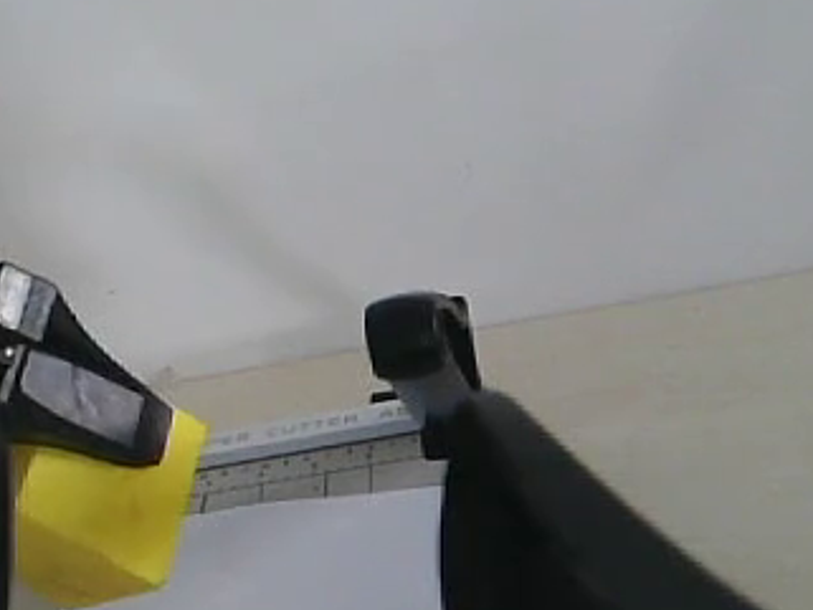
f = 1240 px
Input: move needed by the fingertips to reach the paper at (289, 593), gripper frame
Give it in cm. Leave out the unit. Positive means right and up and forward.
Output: 2.7, -27.1, 30.6
